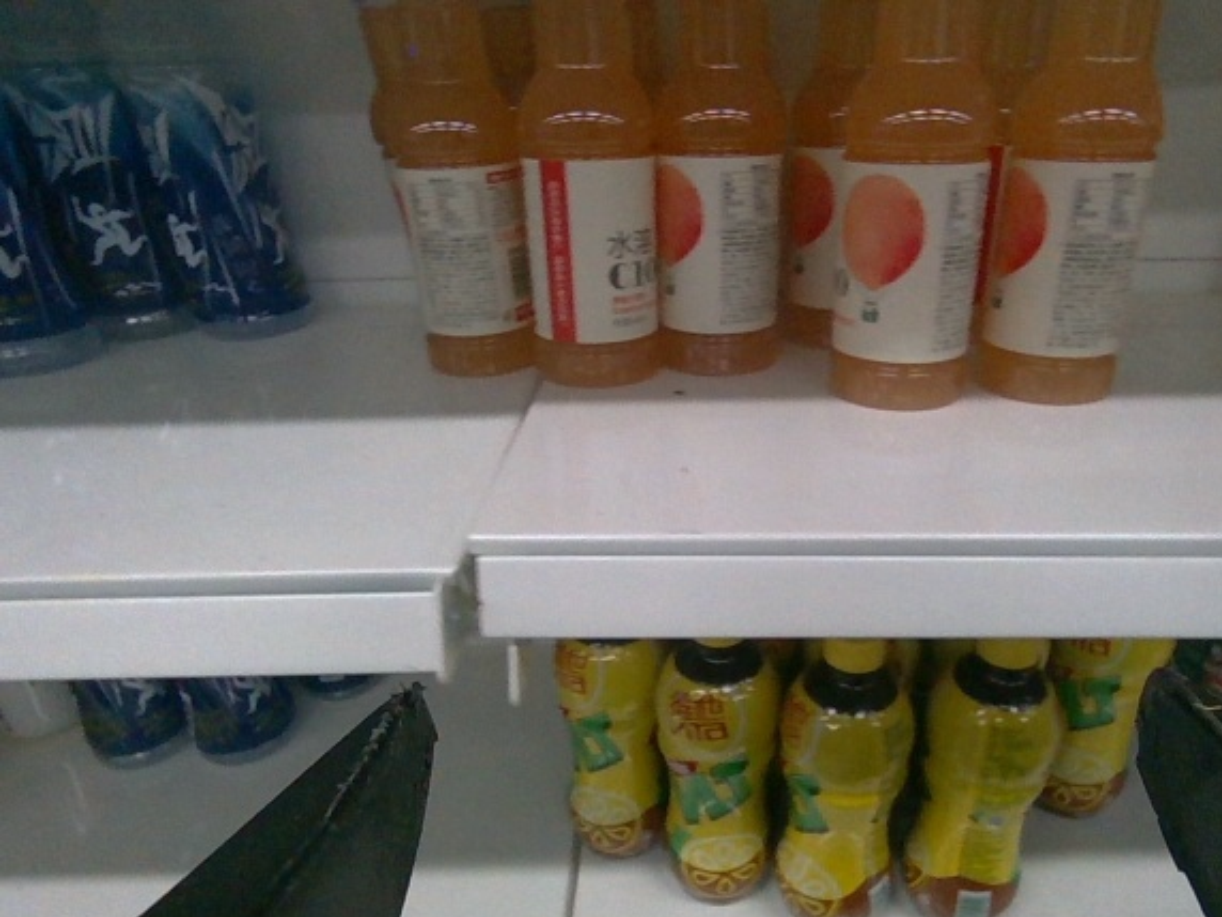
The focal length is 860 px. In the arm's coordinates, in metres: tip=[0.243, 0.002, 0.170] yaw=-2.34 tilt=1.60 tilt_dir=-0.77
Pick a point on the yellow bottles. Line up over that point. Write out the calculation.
Yellow bottles: pixel (834, 770)
Spot straight below the gripper: below the image
Offset right in the image ≈ 0.055 m
Offset up in the image ≈ 0.234 m
Image right, in the arm's axes = (cos(yaw), sin(yaw)) = (cos(-2.34), sin(-2.34)) = (-0.696, -0.718)
Image up, in the arm's axes = (-sin(yaw), cos(yaw)) = (0.718, -0.696)
Move = offset right × image right + offset up × image up = 0.055 × (-0.696, -0.718) + 0.234 × (0.718, -0.696) = (0.130, -0.202) m
New position = tip + move = (0.243, 0.002) + (0.130, -0.202) = (0.373, -0.200) m
Length of the move = √(0.130² + (-0.202)²) = 0.240 m
Lined up before the move (within 0.02 m)? 0.240 ≥ 0.02, so no
